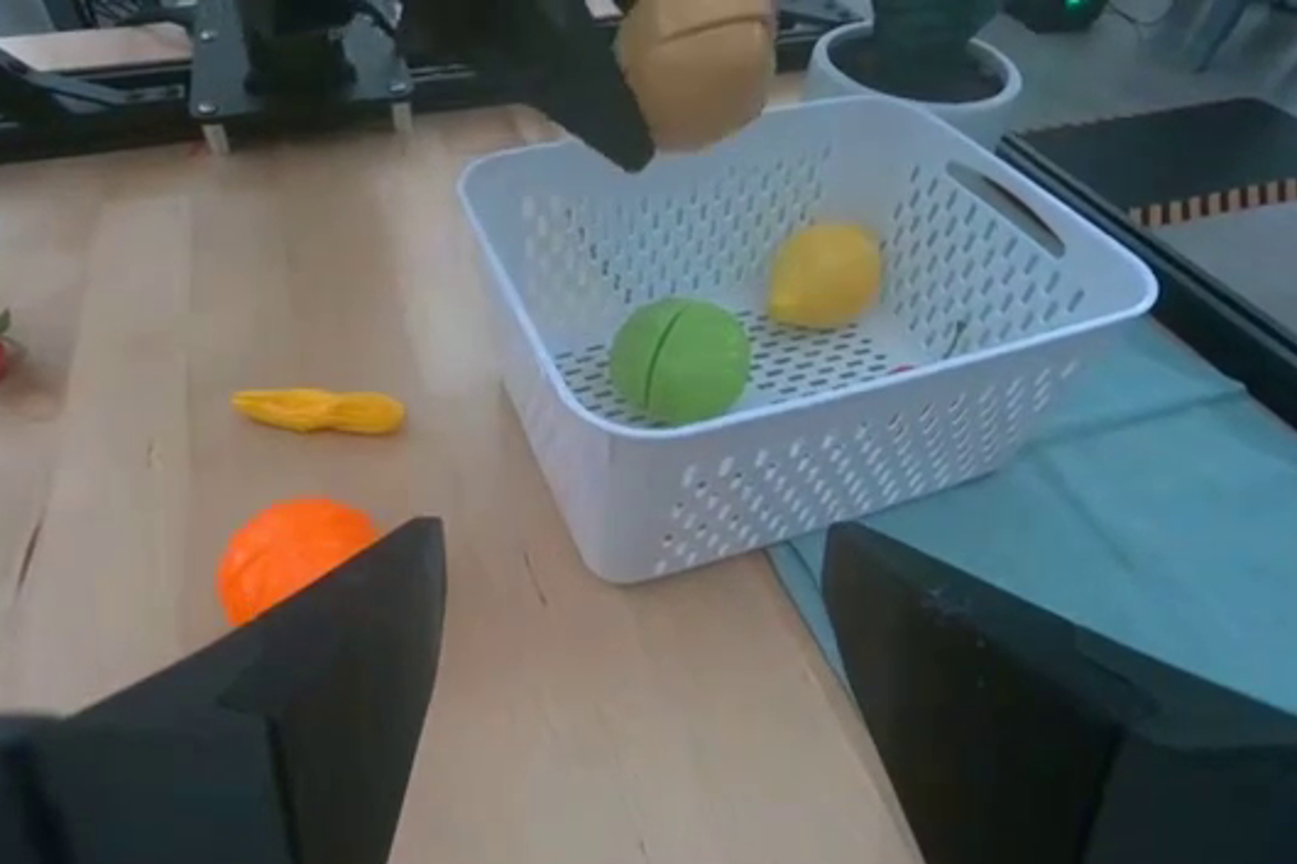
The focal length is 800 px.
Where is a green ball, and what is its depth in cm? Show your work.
Position in the image: (681, 343)
Edge pixels: (610, 362), (750, 362)
Span in the image = 750 - 610 = 140 px
Physical span: about 5.2 cm
Distance from the camera = focal length * physical span / span in the image = 800 * 5.2 / 140 = 29.7 cm
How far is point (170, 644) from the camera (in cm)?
25.0
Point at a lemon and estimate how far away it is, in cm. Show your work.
Position in the image: (828, 255)
Edge pixels: (774, 275), (879, 275)
Span in the image = 879 - 774 = 105 px
Physical span: about 4.3 cm
Distance from the camera = focal length * physical span / span in the image = 800 * 4.3 / 105 = 32.8 cm
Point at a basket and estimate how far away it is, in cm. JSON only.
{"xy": [889, 407], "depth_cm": 22.4}
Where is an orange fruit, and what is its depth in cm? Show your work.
Position in the image: (307, 534)
Edge pixels: (218, 593), (348, 506)
Span in the image = sqrt((348 - 218)^2 + (593 - 506)^2) = 156 px
Physical span: about 4.5 cm
Distance from the camera = focal length * physical span / span in the image = 800 * 4.5 / 156 = 23.1 cm
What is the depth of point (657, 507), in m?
0.23
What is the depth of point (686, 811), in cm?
21.9
